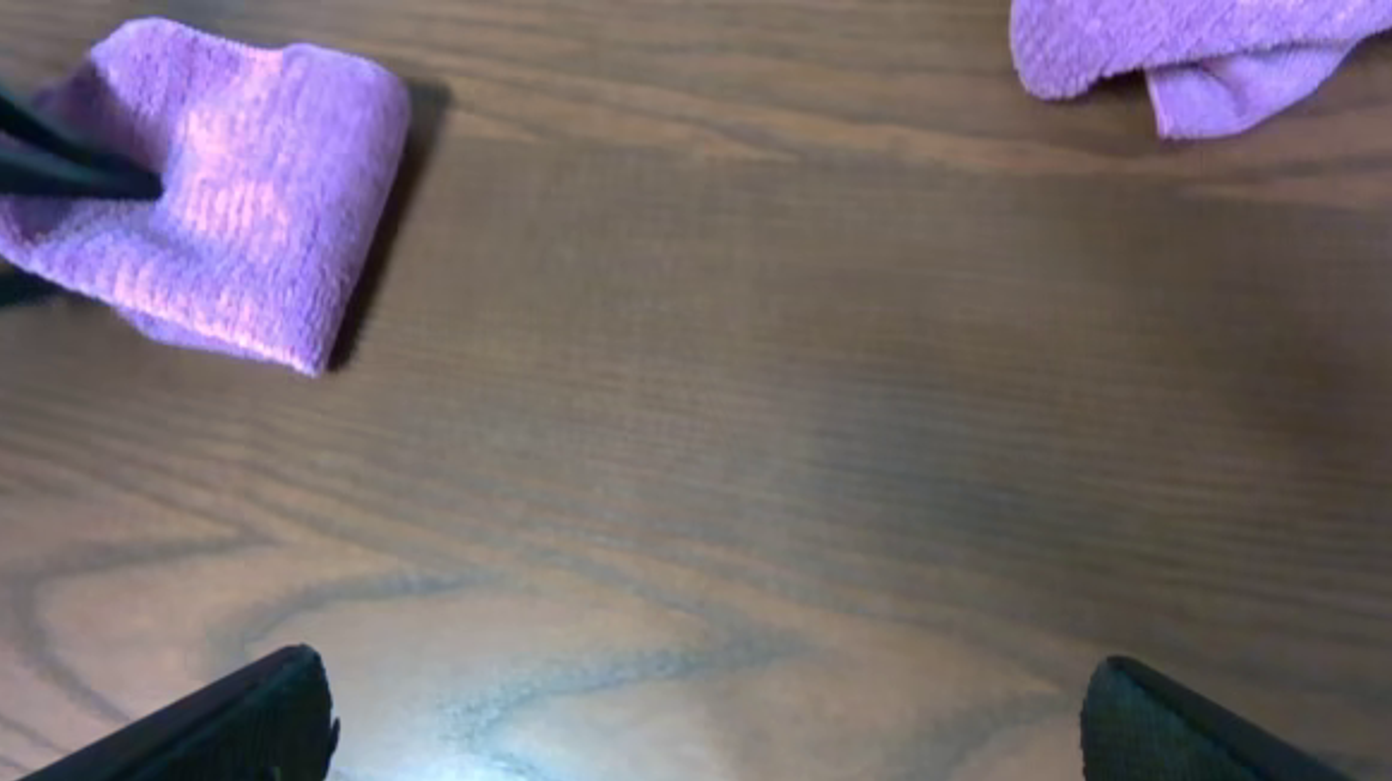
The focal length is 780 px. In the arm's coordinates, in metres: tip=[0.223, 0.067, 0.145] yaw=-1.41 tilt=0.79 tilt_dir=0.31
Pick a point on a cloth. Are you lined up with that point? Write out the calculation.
Cloth: pixel (1235, 56)
Going straight down, the gripper lands at: (774, 712)
Error right in the picture ~ 0.164 m
Error up in the picture ~ 0.210 m
Picture right, in the arm's axes = (cos(yaw), sin(yaw)) = (cos(-1.41), sin(-1.41)) = (0.160, -0.987)
Picture up, in the arm's axes = (-sin(yaw), cos(yaw)) = (0.987, 0.160)
Move = error right * picture right + error up * picture up = 0.164 * (0.160, -0.987) + 0.210 * (0.987, 0.160) = (0.234, -0.128) m
Target = tip + move = (0.223, 0.067) + (0.234, -0.128) = (0.457, -0.061) m
Distance to move = sqrt(0.234**2 + (-0.128)**2) = 0.267 m
Lined up (within 0.02 m)? 0.267 >= 0.02, so no
